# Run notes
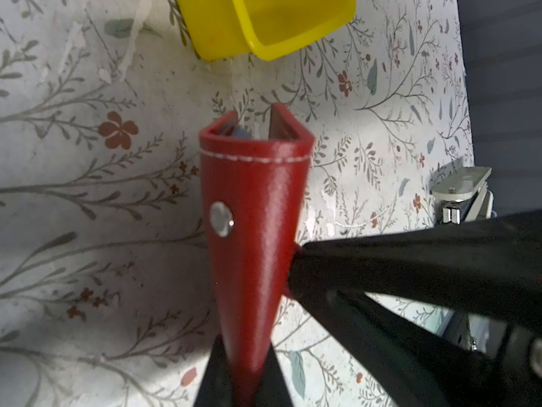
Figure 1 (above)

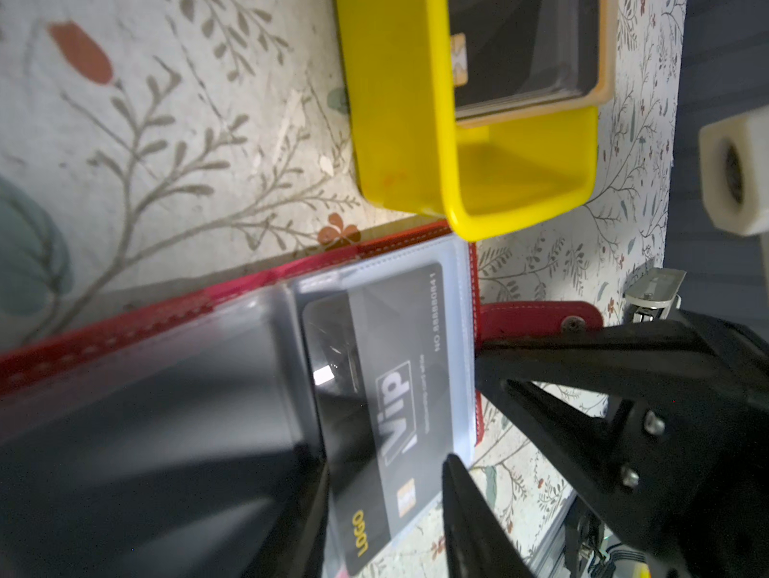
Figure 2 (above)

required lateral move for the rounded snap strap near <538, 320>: right
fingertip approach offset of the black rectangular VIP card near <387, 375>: 19mm
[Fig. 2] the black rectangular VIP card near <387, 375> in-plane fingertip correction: 2mm right, 19mm up
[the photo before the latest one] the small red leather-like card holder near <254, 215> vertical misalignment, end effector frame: 49mm up
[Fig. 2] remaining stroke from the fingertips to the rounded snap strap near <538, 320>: 61mm
